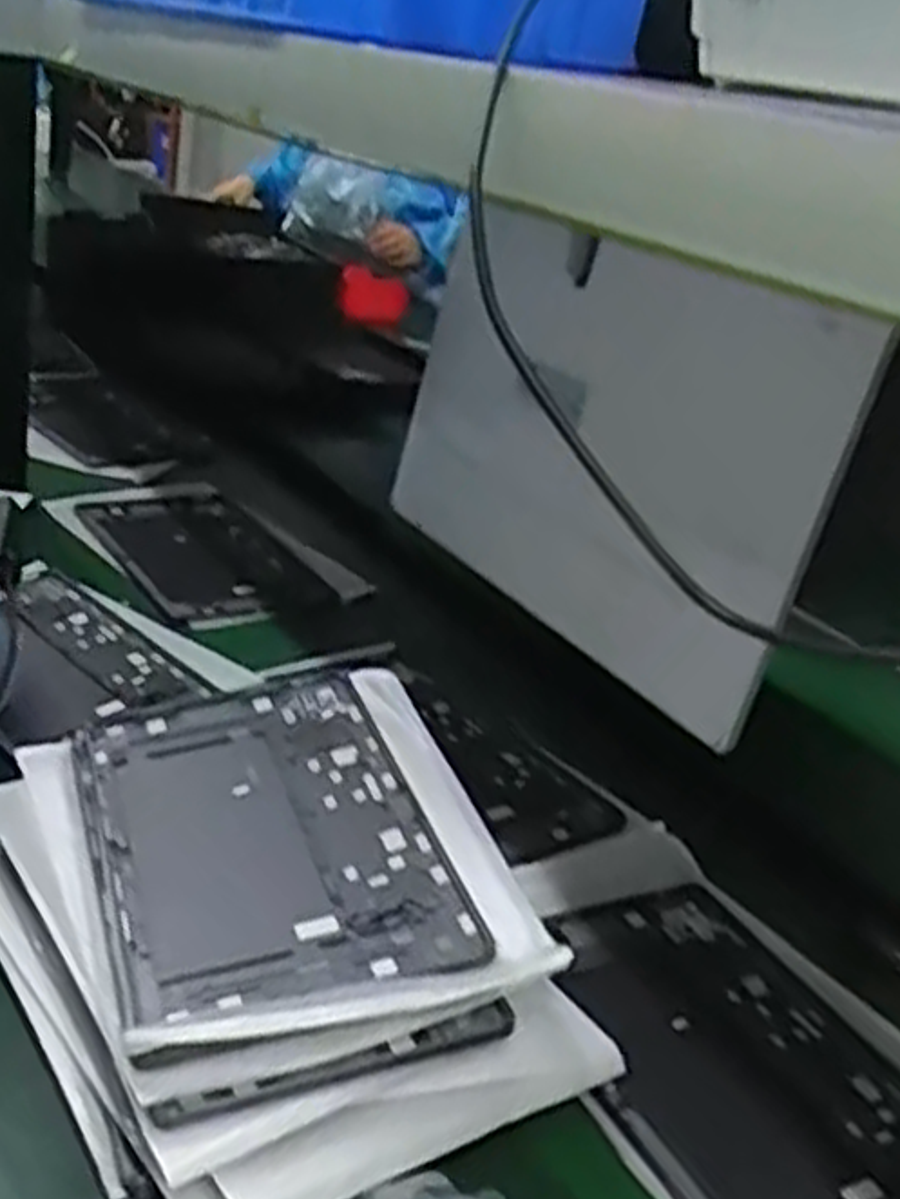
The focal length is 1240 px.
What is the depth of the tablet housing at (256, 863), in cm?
65.8
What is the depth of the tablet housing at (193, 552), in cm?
114.5
